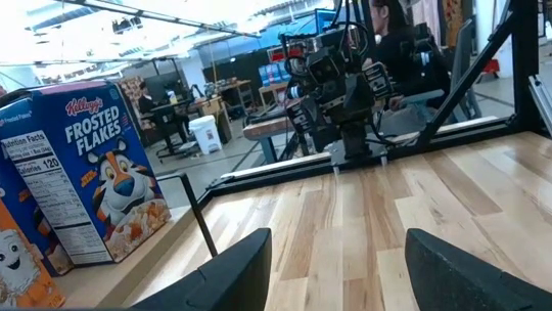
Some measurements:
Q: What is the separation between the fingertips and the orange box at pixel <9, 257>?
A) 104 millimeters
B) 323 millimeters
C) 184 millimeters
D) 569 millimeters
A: C)
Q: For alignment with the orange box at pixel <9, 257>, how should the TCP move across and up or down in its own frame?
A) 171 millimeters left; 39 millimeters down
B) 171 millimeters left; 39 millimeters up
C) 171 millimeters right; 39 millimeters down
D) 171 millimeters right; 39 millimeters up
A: A)
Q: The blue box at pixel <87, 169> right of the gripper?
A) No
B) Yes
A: A)
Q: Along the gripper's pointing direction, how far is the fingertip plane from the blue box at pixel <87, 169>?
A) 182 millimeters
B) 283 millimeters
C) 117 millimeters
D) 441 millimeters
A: C)
